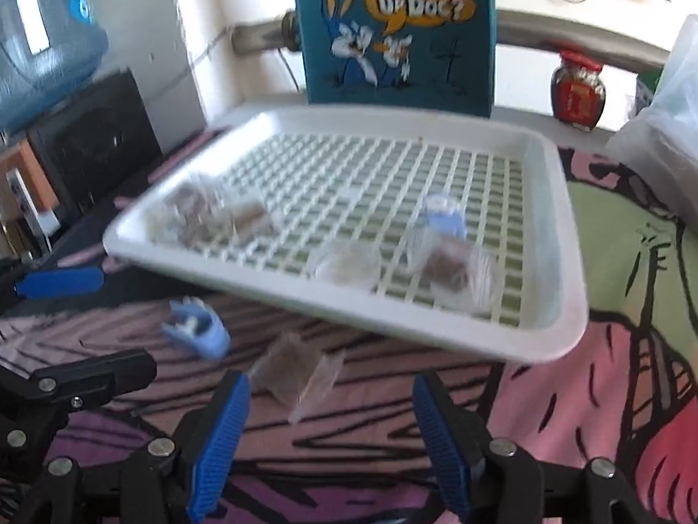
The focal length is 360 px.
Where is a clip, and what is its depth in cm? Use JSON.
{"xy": [198, 330], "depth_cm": 19.3}
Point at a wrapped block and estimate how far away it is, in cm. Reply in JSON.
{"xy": [298, 371], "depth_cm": 15.8}
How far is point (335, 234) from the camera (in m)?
0.235
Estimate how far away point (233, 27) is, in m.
0.502
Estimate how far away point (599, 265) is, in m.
0.198
